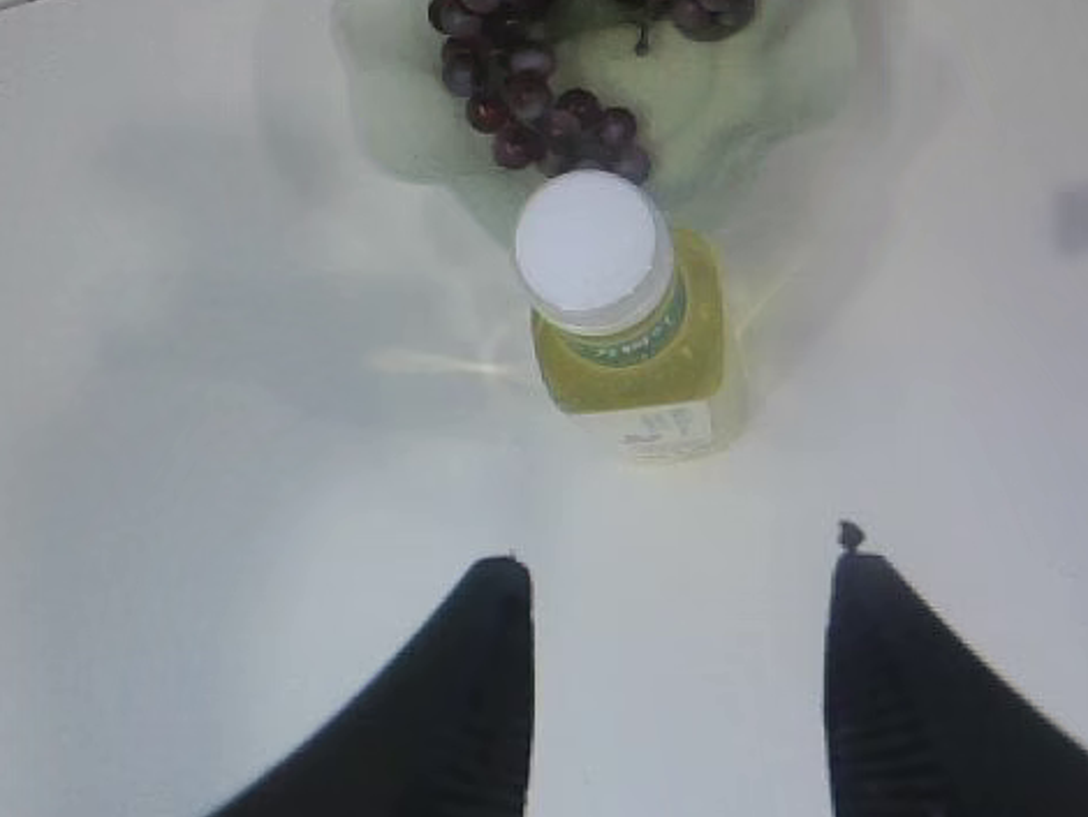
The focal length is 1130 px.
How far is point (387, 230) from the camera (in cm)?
51.8
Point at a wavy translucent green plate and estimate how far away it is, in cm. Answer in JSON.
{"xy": [714, 100], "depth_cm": 51.3}
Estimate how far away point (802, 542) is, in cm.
46.3
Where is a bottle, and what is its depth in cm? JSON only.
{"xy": [633, 341], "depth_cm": 31.5}
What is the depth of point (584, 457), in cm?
48.2
